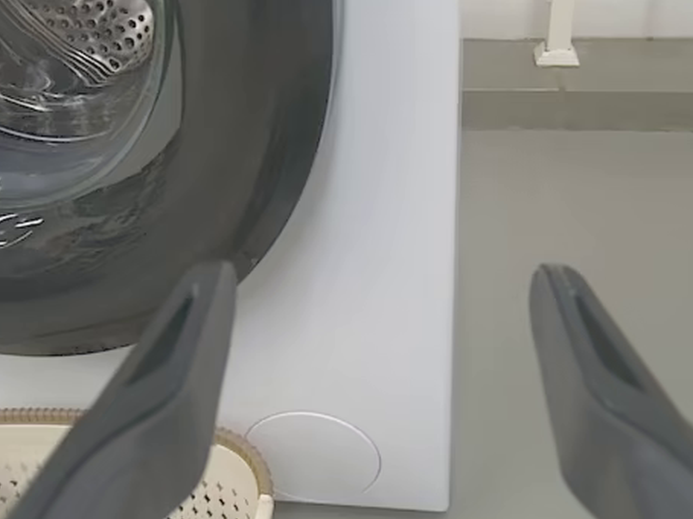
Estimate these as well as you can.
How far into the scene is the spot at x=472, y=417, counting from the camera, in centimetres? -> About 69.7 cm.
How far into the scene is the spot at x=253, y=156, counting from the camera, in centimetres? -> About 37.7 cm.
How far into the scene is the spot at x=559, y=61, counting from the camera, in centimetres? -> About 114.2 cm.
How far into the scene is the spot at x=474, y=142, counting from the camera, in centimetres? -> About 112.1 cm.
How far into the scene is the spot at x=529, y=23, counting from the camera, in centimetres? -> About 121.1 cm.
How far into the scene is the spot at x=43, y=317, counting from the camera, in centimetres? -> About 47.2 cm.
